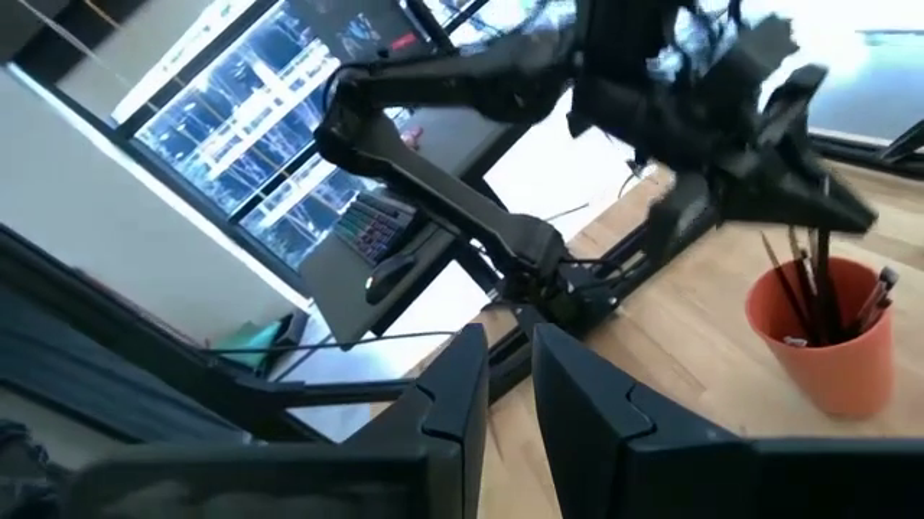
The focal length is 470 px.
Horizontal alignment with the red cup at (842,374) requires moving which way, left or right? right
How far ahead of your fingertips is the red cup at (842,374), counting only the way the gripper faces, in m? roughly 0.178m
